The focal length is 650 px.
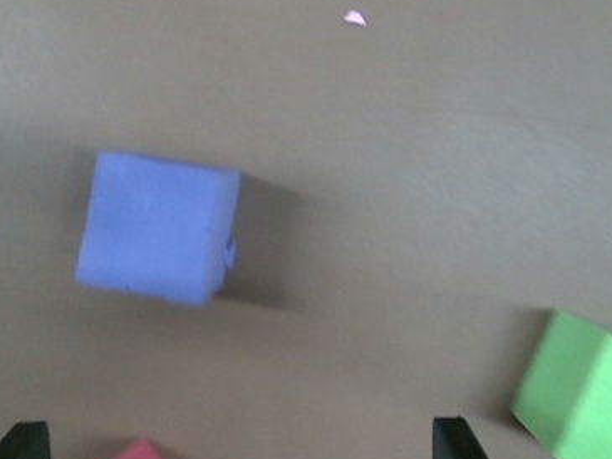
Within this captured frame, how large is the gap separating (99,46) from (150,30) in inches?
1.14

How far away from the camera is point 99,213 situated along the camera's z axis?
291 millimetres

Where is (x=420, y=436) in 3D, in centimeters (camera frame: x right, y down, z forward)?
(6.1, 11.0, 35.5)

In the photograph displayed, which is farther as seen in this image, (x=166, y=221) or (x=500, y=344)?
(x=500, y=344)

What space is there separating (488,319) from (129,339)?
0.194 metres

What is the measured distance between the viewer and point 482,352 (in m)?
0.350

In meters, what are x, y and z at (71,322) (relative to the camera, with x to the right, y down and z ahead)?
(-0.130, 0.051, 0.358)

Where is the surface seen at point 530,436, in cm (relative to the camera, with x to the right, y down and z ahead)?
(11.9, 10.9, 35.2)

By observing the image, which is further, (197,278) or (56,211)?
(56,211)

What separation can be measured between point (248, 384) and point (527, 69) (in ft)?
0.733

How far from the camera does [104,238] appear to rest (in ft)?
0.957

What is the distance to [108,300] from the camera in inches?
14.01

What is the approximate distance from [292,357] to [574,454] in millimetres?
142

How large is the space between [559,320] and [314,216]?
0.135 meters

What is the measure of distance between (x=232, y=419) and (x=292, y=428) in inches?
1.30

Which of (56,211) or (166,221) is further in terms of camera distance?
(56,211)

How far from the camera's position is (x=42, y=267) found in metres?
0.356

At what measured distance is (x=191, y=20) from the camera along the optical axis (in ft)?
1.120

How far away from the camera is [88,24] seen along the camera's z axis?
1.128 feet

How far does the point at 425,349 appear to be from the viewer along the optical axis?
35.1 cm

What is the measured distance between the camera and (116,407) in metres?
0.361
